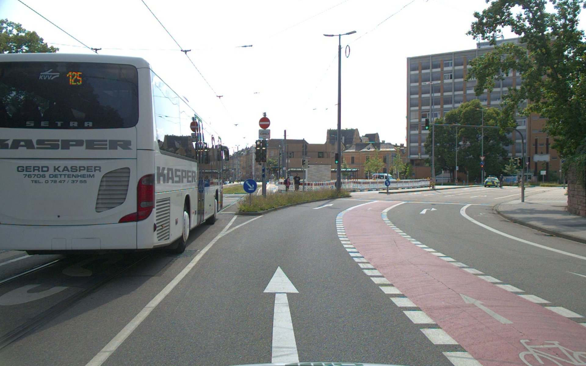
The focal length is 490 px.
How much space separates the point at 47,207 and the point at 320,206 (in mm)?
20312

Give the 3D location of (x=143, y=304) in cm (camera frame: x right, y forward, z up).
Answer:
(-187, 595, -143)

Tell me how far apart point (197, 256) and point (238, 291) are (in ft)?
10.1

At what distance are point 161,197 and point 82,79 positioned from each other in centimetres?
195

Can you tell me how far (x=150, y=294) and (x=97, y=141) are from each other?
2.18 meters

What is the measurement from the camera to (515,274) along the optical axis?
846 cm

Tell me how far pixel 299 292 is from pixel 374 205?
74.2 feet

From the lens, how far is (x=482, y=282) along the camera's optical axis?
7690 mm

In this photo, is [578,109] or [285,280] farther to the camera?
[578,109]

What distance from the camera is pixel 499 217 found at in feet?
73.2

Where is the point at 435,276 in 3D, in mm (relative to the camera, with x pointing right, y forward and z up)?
(2244, 8053, -1503)

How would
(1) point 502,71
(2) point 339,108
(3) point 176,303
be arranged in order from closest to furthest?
(3) point 176,303
(1) point 502,71
(2) point 339,108

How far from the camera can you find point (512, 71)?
105ft

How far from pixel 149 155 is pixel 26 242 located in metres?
2.04

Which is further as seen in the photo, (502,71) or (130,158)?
(502,71)

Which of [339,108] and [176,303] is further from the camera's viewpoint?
[339,108]

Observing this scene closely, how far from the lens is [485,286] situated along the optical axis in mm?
7369

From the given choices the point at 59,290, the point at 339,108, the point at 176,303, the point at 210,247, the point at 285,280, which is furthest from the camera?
the point at 339,108

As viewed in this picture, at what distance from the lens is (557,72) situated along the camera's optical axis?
27.9 meters

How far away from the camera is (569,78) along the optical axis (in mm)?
27688

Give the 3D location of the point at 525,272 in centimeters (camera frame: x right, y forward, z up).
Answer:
(399, 862, -154)

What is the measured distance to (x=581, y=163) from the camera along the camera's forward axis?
20.7m

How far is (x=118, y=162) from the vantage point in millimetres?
6914
